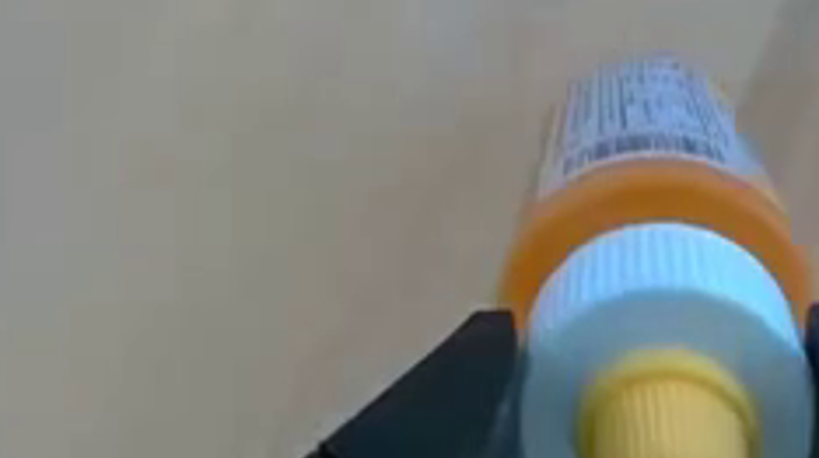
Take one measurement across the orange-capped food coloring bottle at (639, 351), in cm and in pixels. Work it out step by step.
True size ≈ 2.3 cm
Opposite edges: (526, 351), (803, 351)
Size in pixels = 803 - 526 = 277 px
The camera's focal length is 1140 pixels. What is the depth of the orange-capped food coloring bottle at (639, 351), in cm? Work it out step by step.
Distance = focal length × true size / size in pixels = 1140 × 2.3 / 277 = 9.5 cm
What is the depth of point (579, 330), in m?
0.10
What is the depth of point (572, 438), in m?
0.10
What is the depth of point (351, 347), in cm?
21.3
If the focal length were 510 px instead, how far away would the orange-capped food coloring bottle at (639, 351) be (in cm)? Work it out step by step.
Distance = focal length × true size / size in pixels = 510 × 2.3 / 277 = 4.2 cm
